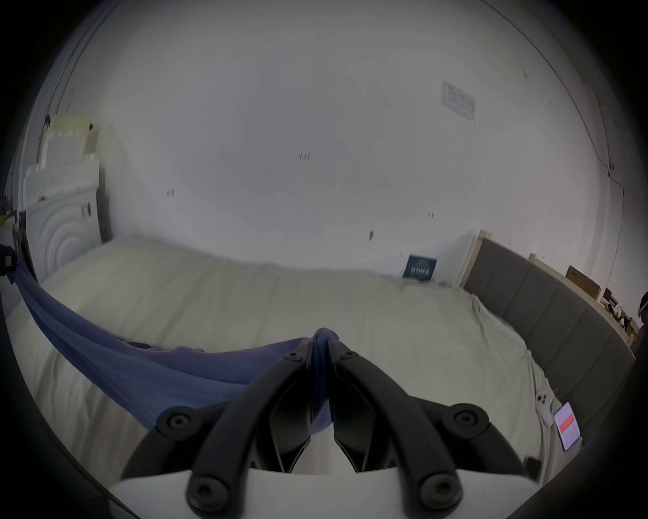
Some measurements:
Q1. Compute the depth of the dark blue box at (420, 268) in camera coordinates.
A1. approximately 90.2 cm

